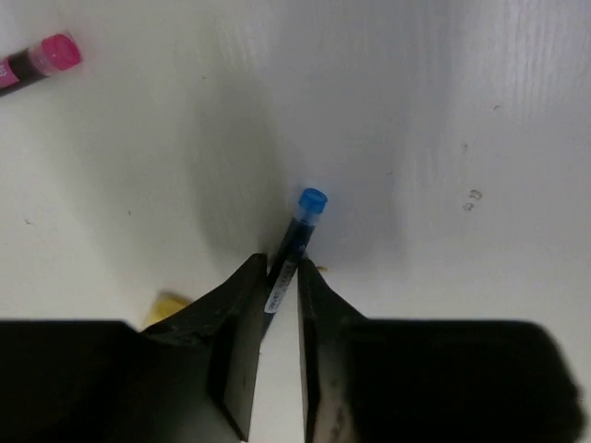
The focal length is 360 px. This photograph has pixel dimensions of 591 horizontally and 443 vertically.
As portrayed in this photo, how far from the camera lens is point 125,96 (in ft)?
0.395

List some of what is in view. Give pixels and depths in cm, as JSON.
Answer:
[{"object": "blue cap", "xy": [313, 200], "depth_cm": 13.1}]

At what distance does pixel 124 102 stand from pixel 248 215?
58mm

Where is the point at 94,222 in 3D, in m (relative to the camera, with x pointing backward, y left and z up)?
(-0.149, 0.083, 0.001)

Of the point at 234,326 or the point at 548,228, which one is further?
the point at 548,228

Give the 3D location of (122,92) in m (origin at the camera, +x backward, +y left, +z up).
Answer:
(-0.120, 0.058, 0.044)

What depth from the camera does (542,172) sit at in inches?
4.74

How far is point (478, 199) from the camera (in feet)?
0.419

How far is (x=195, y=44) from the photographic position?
110 millimetres

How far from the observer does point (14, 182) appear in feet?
0.468

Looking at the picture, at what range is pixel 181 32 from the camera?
0.356ft

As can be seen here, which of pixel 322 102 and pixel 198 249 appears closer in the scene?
pixel 322 102

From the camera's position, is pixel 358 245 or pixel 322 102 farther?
pixel 358 245

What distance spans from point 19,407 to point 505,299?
0.164 meters

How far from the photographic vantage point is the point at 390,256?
5.67 inches

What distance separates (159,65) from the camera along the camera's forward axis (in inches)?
4.49

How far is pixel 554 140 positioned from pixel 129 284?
0.577 ft

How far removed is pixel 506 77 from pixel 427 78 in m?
0.023
